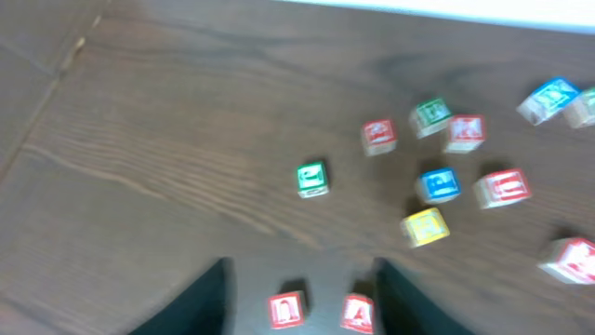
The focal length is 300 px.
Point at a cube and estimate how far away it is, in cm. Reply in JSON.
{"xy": [550, 99], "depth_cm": 32.3}
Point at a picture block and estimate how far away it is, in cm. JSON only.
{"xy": [569, 263], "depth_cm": 27.2}
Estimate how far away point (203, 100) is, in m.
0.446
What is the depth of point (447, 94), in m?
0.379
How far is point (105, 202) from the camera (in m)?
0.420
